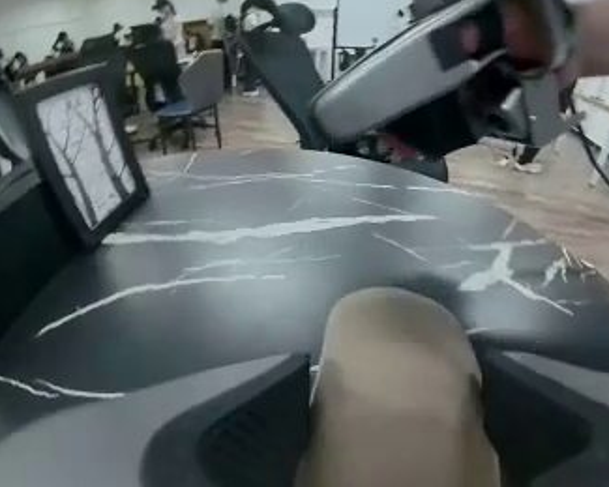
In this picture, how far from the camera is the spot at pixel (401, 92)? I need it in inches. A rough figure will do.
4 inches
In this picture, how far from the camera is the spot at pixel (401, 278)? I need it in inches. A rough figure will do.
8 inches
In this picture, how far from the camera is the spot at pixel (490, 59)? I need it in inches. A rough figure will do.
4 inches
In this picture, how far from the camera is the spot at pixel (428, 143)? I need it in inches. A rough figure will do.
7 inches
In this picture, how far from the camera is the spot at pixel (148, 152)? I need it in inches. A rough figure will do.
98 inches
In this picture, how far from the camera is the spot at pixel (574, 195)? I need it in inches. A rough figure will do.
62 inches
